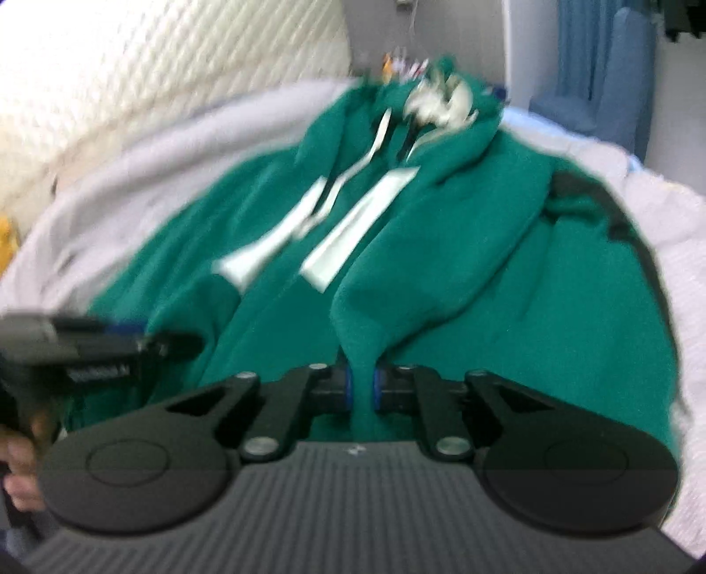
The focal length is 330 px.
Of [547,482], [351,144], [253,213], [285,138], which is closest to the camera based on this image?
[547,482]

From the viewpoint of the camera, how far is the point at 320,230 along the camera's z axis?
296mm

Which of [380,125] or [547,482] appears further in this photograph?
[380,125]

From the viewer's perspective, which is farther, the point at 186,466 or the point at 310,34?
the point at 310,34

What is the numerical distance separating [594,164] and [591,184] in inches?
6.14

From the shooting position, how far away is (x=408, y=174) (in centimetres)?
33.0

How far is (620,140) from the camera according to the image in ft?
3.027

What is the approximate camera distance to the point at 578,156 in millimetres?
369

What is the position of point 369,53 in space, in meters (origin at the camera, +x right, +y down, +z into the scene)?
(0.040, -0.872, 1.038)

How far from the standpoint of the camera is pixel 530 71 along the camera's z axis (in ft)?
3.592

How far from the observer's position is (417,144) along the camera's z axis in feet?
1.300

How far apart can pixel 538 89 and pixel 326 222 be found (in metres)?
1.571

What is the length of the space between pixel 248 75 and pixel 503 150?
0.773 m

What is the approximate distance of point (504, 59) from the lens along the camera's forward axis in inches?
37.19

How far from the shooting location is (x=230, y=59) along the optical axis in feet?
2.318

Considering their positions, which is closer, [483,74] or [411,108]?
[411,108]

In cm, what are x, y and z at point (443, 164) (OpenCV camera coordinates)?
(9.3, -12.3, 33.1)

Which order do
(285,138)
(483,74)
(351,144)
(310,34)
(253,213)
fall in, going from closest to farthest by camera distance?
(253,213) < (351,144) < (285,138) < (310,34) < (483,74)

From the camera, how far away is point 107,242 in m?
0.381

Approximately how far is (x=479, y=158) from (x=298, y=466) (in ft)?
1.291

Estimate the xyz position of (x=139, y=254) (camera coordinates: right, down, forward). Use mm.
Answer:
(-245, -25, 300)

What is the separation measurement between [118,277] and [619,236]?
1.577 ft

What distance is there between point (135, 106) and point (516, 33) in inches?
52.65
